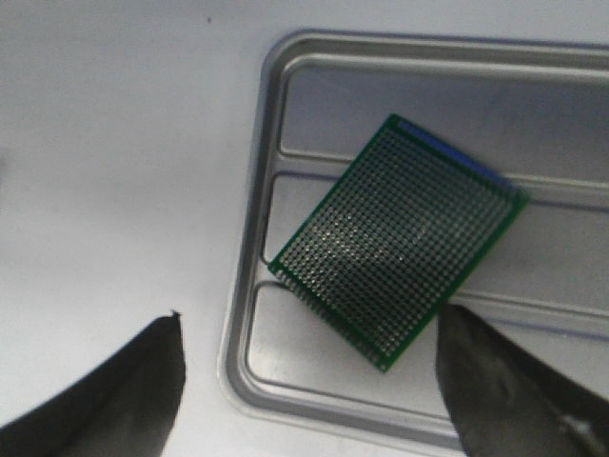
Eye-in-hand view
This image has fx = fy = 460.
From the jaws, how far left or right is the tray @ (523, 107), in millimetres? My estimate is 80 millimetres right.
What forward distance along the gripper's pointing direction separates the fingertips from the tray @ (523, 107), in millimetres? Still 77 millimetres.
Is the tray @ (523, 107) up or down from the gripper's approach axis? It's up in the gripper's frame.
